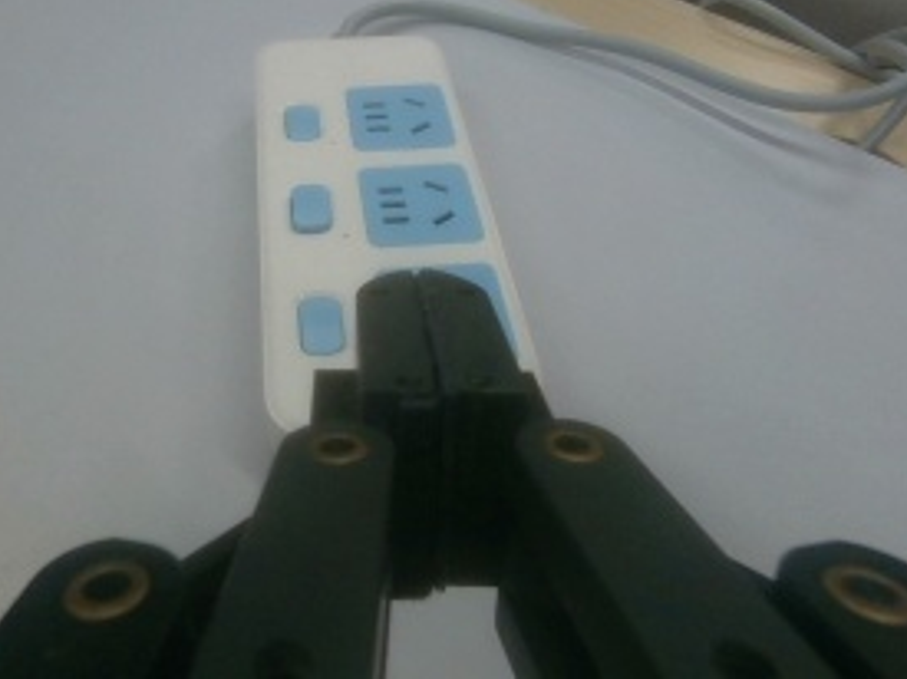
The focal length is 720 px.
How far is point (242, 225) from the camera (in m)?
0.253
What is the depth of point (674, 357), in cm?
22.3
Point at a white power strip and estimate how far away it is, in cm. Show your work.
Position in the image: (374, 202)
Opposite edges: (263, 241), (481, 189)
Apparent size = √((481 - 263)² + (241 - 189)²) = 224 px
Real size ≈ 7.0 cm
Depth = focal length · real size / apparent size = 720 · 7.0 / 224 = 22.5 cm
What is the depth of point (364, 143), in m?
0.236
